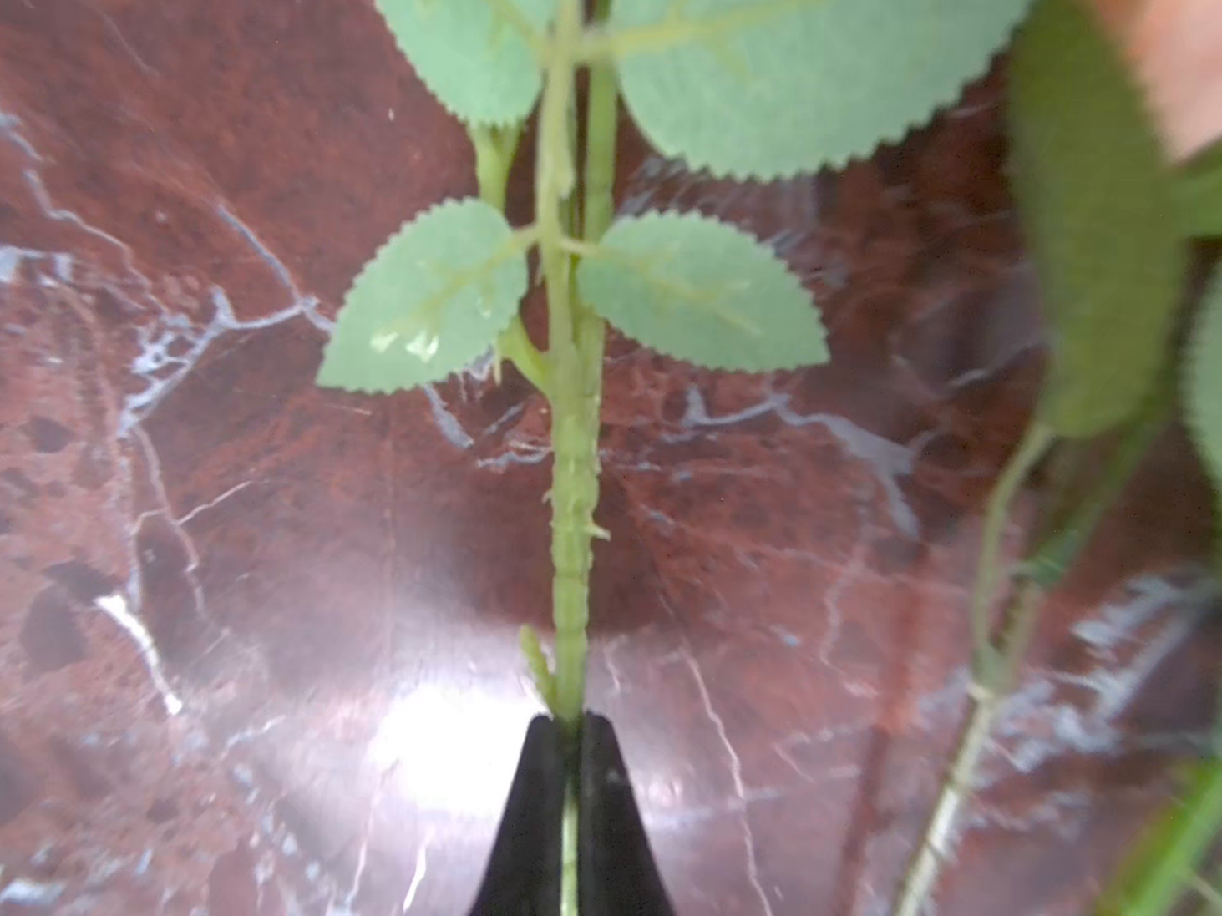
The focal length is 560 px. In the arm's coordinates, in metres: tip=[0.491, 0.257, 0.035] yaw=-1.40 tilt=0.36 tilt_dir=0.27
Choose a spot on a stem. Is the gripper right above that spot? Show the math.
Stem: pixel (1148, 886)
Spot straight below the gripper: (558, 695)
Error right in the image ~ 0.114 m
Error up in the image ~ -0.035 m
Image right, in the arm's axes = (cos(yaw), sin(yaw)) = (cos(-1.40), sin(-1.40)) = (0.170, -0.985)
Image up, in the arm's axes = (-sin(yaw), cos(yaw)) = (0.985, 0.170)
Move = error right * image right + error up * image up = 0.114 * (0.170, -0.985) + (-0.035) * (0.985, 0.170) = (-0.015, -0.118) m
New position = tip + move = (0.491, 0.257) + (-0.015, -0.118) = (0.476, 0.139) m
Distance to move = sqrt((-0.015)**2 + (-0.118)**2) = 0.119 m
Lined up (within 0.02 m)? 0.119 >= 0.02, so no
